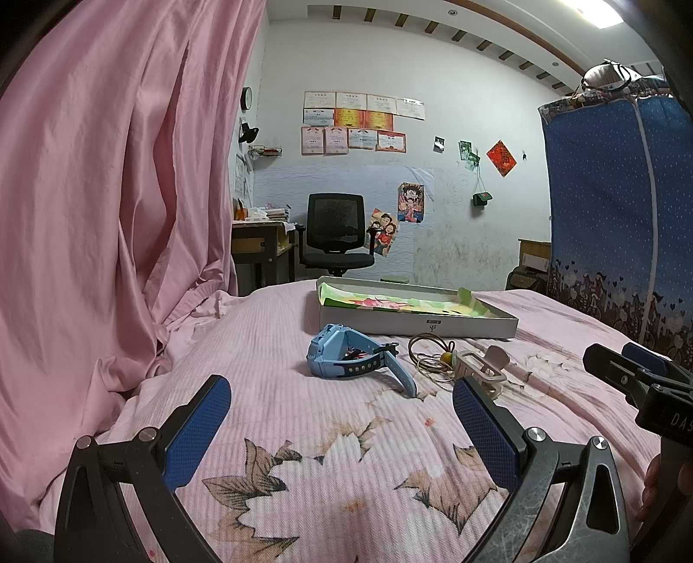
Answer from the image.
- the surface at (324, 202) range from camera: 2.01 meters
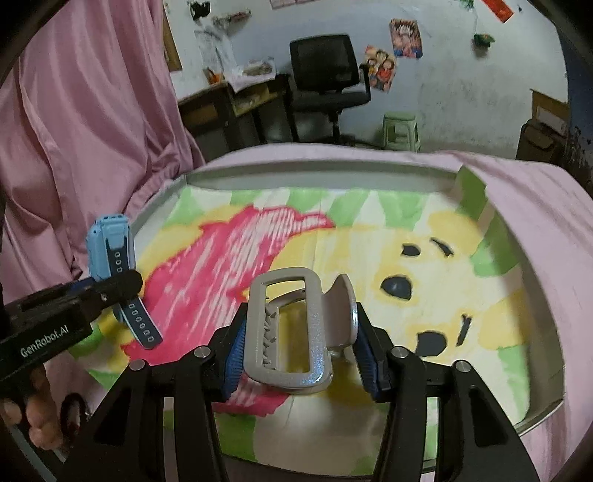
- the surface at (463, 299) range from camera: 0.12 meters
